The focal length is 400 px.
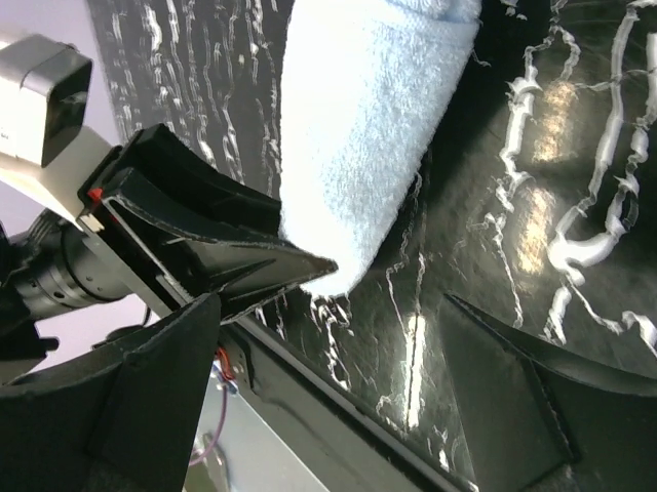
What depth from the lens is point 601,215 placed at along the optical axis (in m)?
0.155

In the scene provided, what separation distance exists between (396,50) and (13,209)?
0.690 m

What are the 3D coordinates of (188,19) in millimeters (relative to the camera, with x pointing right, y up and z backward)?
(-127, 203, -351)

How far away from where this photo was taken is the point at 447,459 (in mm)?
271

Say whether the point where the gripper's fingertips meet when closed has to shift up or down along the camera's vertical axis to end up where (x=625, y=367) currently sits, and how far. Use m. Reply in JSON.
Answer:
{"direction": "down", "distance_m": 0.029}

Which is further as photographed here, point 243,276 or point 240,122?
point 240,122

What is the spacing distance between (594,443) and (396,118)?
0.428 ft

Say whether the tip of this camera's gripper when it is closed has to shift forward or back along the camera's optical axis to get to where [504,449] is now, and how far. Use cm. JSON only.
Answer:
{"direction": "back", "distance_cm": 5.5}

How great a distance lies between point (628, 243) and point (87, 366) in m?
0.179

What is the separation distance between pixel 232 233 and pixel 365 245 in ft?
0.232

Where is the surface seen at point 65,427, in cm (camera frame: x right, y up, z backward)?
(-4.3, -2.8, -6.4)

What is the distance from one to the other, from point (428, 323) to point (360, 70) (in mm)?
154

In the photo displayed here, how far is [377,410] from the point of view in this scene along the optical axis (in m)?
0.317

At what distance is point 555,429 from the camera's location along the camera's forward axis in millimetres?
72

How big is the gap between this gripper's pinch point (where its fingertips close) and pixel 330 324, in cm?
18.6

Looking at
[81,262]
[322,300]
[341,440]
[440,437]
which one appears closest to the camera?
[81,262]

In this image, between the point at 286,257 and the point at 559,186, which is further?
the point at 286,257

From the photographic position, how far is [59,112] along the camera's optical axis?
0.532ft

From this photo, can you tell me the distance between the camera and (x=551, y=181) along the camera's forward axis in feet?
0.542

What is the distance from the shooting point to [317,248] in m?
0.221

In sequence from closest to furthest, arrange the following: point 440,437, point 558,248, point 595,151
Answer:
point 595,151 → point 558,248 → point 440,437

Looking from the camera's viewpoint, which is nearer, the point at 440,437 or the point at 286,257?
the point at 286,257

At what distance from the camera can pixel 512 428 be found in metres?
0.089

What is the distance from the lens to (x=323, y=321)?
337 millimetres

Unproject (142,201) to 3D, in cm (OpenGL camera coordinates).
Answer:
(-8.7, 2.3, -18.4)

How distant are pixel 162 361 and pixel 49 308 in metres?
0.177

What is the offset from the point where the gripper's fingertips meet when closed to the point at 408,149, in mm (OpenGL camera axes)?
(34, 63, -22)
